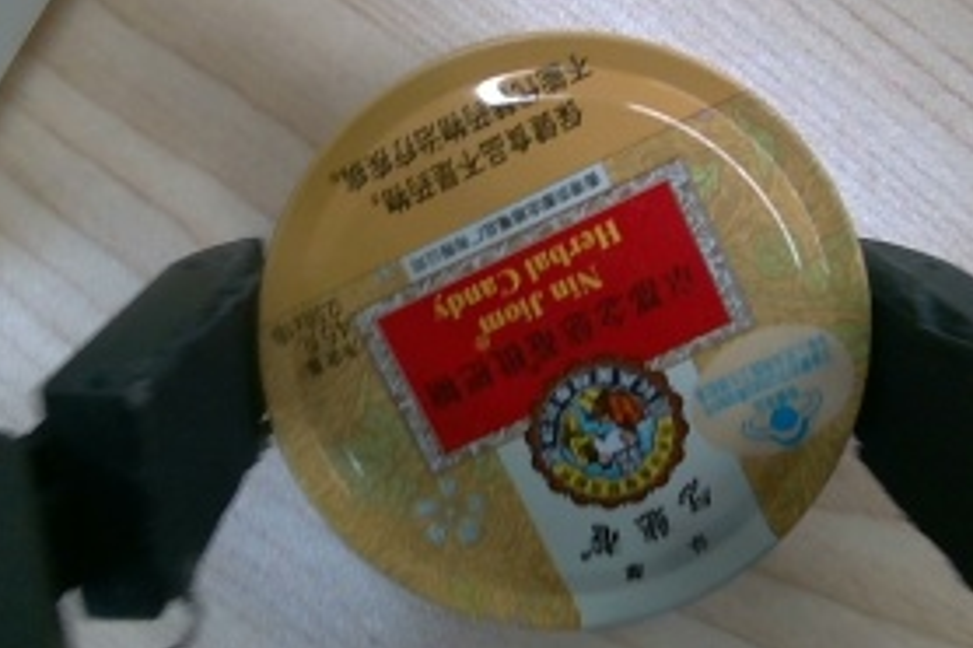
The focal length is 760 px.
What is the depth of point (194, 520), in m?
0.072
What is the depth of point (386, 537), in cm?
7.8
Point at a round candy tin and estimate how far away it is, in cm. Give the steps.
Pixel: (568, 302)
Endpoints: (264, 331), (866, 331)
Size in pixels = 866 - 264 = 602 px
Physical size ≈ 6.2 cm
Distance from the camera = focal length × physical size / size in pixels = 760 × 6.2 / 602 = 7.8 cm
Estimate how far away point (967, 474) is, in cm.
7.2
